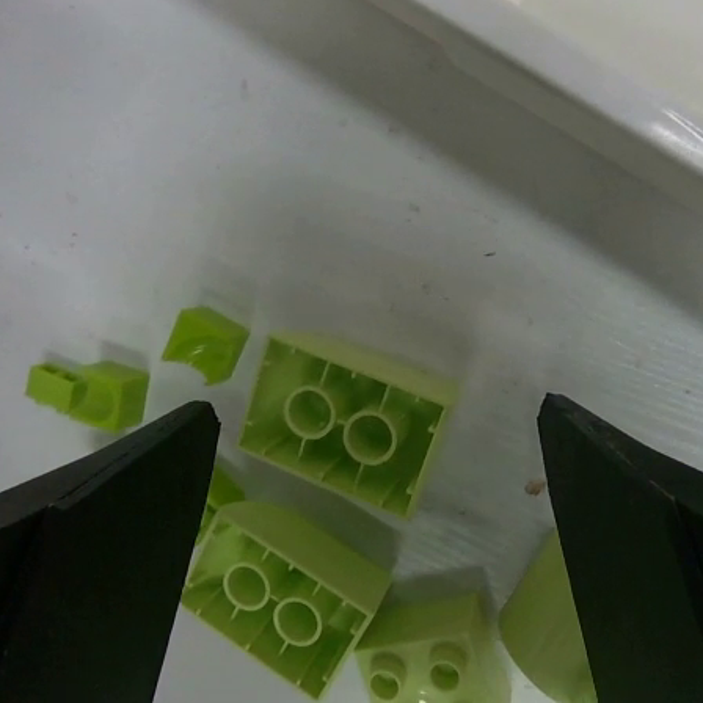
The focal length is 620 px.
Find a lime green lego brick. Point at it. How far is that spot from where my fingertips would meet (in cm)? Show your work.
Where the fingertips would meet: pixel (376, 411), depth ≈ 14.9 cm
Lime green lego brick: pixel (204, 341), depth ≈ 16.8 cm
Ahead = object depth - fingertip depth = 16.8 - 14.9 = 1.9 cm
Right of the fingertips ≈ -4.7 cm
Down from the fingertips ≈ -1.6 cm
Total distance = sqrt(ahead^2 + right^2 + down^2) = sqrt(1.9^2 + (-4.7)^2 + (-1.6)^2) = 5.3 cm
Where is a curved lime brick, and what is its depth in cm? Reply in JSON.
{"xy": [104, 396], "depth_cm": 17.8}
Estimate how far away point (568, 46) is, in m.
0.089
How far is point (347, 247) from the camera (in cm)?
16.5
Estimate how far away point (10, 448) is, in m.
0.200
